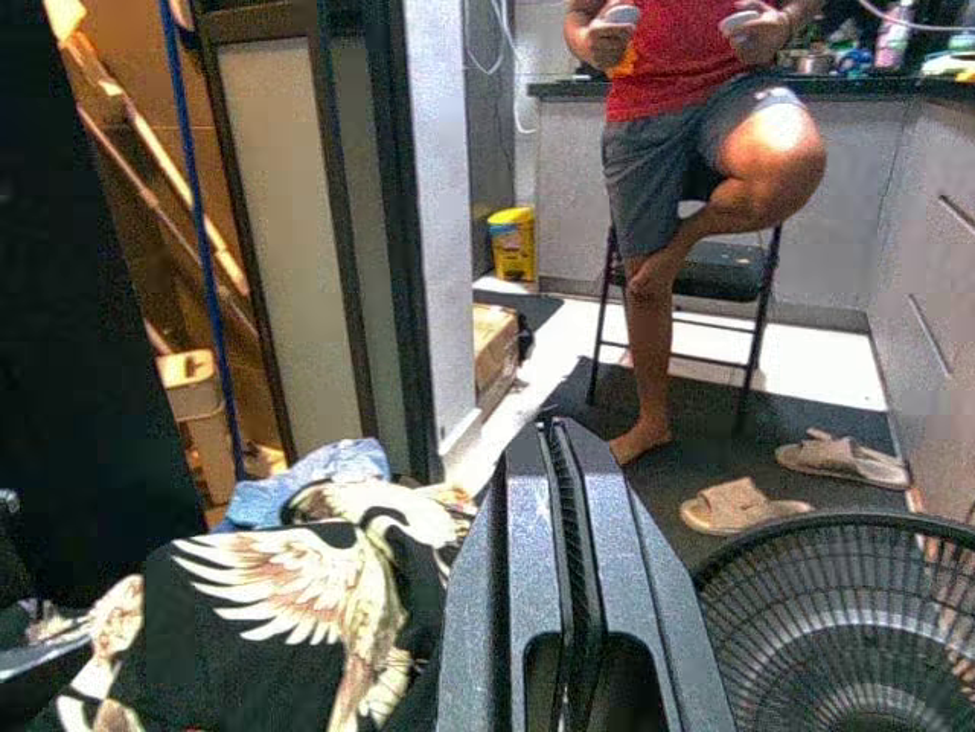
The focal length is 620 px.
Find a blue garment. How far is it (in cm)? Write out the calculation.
Position in the image: (351, 461)
Edge pixels: (225, 517), (382, 452)
Apparent size = √((382 − 225)² + (517 − 452)²) = 170 px
Actual size ≈ 13.3 cm
Depth = focal length × actual size ÷ apparent size = 620 × 13.3 ÷ 170 = 48.5 cm
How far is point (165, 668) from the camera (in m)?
0.283
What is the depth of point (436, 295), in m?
1.186
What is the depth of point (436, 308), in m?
1.194
